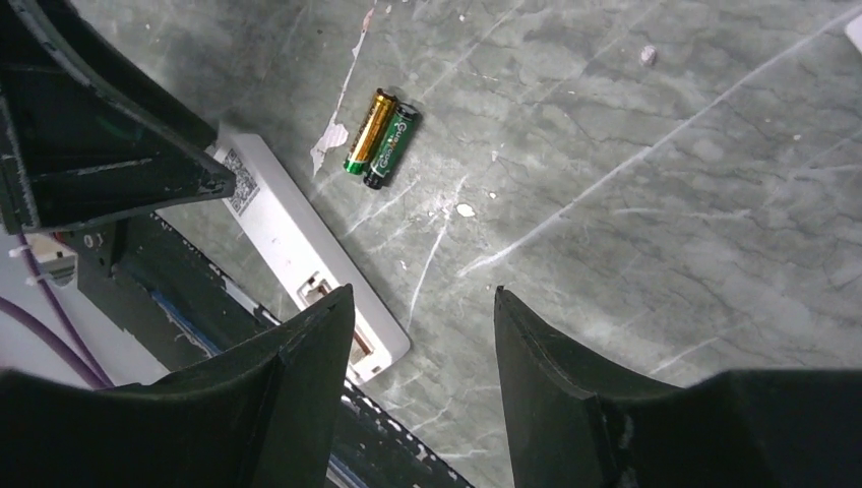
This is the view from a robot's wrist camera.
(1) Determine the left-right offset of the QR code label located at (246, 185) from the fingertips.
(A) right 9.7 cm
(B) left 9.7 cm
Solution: B
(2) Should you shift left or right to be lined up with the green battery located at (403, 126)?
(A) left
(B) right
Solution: A
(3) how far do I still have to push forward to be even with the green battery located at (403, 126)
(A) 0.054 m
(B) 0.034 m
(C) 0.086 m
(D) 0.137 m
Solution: C
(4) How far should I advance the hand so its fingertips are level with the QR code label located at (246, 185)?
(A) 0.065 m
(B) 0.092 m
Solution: B
